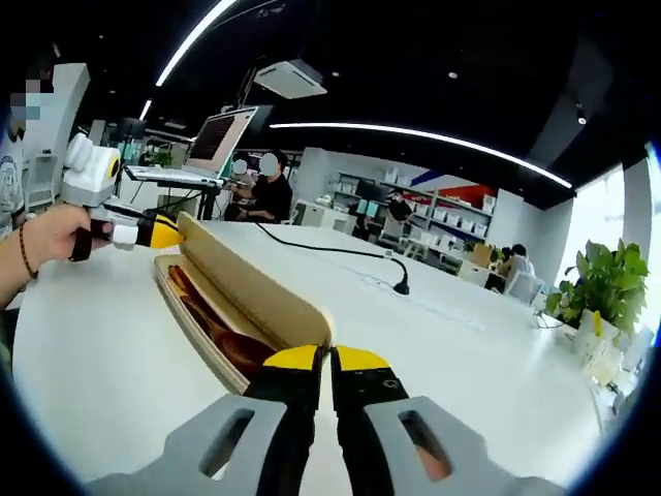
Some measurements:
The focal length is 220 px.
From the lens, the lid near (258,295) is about 151 mm away.
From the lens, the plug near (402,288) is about 439 mm away.
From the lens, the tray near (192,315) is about 165 mm away.
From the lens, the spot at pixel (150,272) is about 216 mm away.
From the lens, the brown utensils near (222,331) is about 159 mm away.
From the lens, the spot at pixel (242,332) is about 174 mm away.
